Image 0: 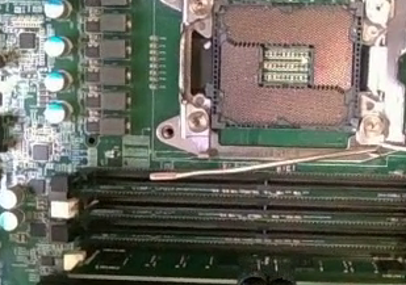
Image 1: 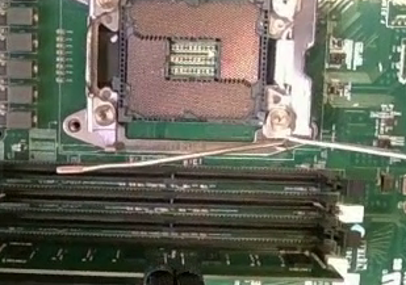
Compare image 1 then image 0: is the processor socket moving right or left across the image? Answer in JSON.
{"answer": "right"}
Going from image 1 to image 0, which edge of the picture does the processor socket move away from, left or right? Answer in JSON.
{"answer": "left"}
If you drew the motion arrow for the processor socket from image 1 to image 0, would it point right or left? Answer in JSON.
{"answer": "right"}
